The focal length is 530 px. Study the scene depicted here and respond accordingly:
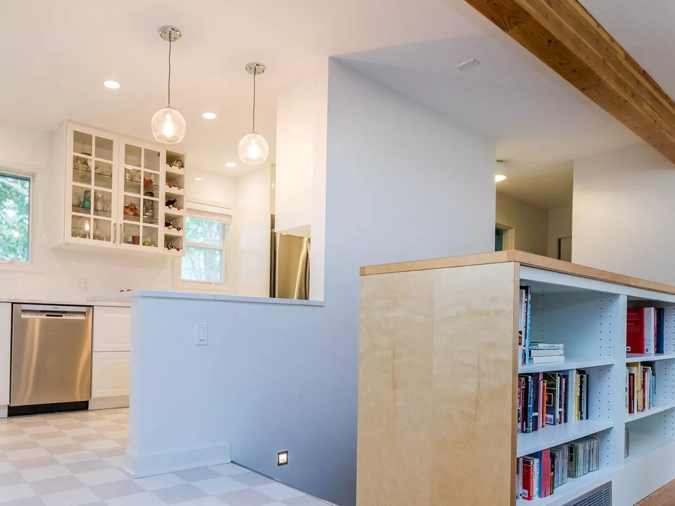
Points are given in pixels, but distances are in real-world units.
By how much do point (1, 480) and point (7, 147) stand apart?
3.27 m

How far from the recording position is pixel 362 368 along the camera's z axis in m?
2.12

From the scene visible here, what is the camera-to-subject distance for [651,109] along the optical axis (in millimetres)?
3871

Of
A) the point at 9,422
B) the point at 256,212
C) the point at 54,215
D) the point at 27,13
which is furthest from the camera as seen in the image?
the point at 256,212

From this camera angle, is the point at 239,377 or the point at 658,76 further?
the point at 658,76

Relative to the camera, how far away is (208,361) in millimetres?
2772

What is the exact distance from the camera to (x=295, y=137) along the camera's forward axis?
3.82 meters

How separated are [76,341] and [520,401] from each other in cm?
359

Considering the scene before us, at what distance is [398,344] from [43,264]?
387 centimetres

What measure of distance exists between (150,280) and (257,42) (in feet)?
9.60

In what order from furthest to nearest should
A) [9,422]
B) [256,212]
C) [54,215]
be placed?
[256,212]
[54,215]
[9,422]

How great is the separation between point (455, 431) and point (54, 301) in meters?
3.57

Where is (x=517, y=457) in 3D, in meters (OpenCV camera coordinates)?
(0.58, 0.67, 1.77)

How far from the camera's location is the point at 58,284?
15.3ft

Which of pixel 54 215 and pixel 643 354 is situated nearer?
pixel 643 354

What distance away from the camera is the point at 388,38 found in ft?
10.9

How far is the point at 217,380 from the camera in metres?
2.79

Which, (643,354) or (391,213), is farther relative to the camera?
(391,213)

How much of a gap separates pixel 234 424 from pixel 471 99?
119 inches

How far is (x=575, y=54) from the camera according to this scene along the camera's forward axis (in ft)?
9.64

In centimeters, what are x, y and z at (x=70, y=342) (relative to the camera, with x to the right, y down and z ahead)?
(-218, 73, 419)

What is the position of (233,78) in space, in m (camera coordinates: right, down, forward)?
(-0.75, -1.25, 3.75)

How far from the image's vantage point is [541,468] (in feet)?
6.35
